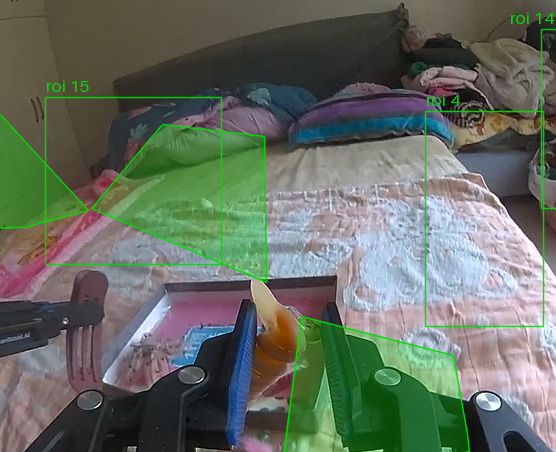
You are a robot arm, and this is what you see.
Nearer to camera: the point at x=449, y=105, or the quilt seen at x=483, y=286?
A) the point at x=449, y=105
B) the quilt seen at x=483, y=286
B
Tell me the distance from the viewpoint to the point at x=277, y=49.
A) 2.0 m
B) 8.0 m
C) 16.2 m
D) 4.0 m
A
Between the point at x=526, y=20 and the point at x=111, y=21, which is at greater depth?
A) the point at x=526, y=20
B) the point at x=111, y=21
B
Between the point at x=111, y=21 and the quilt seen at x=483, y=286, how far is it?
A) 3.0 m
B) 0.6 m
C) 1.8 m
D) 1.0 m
A
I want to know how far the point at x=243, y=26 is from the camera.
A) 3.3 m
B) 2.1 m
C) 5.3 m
B
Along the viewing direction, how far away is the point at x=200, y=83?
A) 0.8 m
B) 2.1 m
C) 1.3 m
B
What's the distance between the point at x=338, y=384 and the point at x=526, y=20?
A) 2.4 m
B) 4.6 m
A
